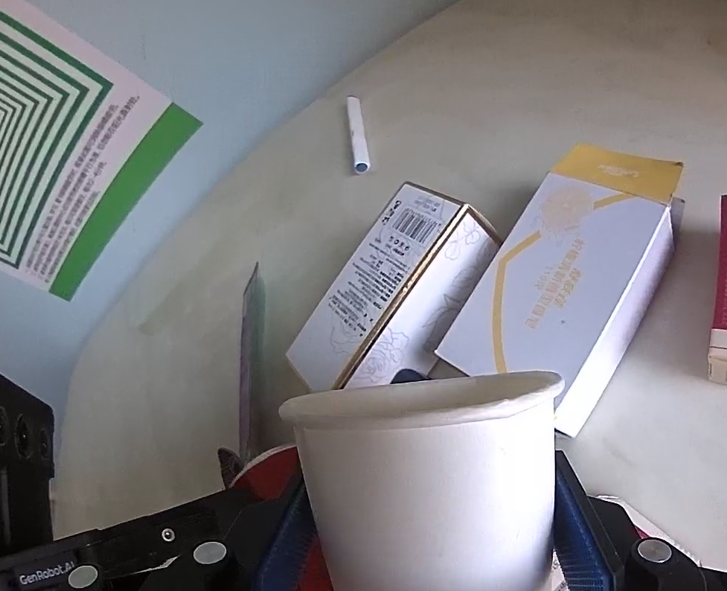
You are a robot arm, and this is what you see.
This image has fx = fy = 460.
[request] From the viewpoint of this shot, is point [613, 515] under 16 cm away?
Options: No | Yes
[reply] Yes
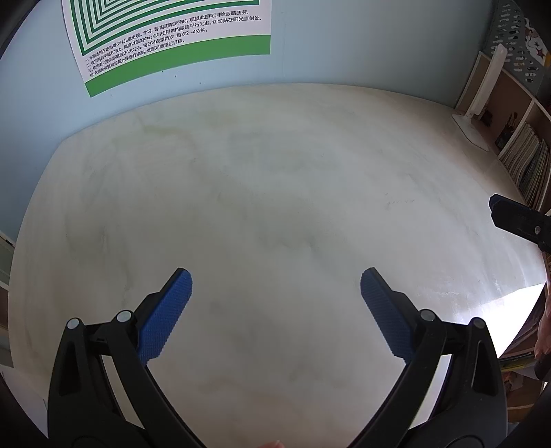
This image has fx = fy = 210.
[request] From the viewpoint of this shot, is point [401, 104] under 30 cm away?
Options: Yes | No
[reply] No
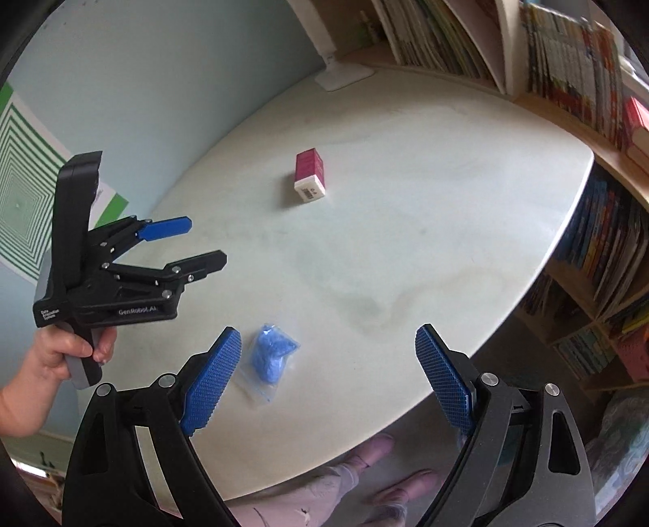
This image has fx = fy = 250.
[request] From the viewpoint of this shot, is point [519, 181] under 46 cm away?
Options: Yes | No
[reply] Yes
